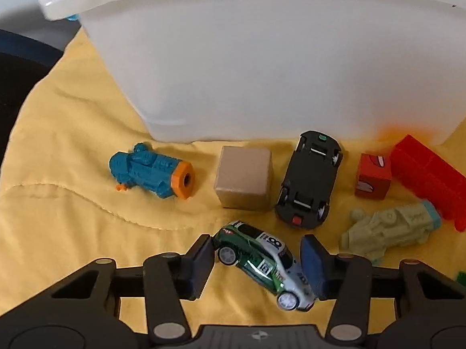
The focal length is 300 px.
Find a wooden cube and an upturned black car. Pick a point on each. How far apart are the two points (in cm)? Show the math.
Wooden cube: pixel (243, 182), depth ≈ 16.8 cm
Upturned black car: pixel (311, 179), depth ≈ 18.0 cm
Offset in the image plane ≈ 4.0 cm
Depth offset = 18.0 − 16.8 = 1.2 cm
Distance = √(offset in the image plane² + depth offset²) = √(4.0² + 1.2²) = 4.2 cm
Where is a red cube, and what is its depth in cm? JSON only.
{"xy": [372, 177], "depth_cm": 17.4}
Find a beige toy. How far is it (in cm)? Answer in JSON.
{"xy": [391, 227], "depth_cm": 16.4}
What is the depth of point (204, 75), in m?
0.152
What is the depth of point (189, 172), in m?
0.187
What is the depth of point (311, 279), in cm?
11.4
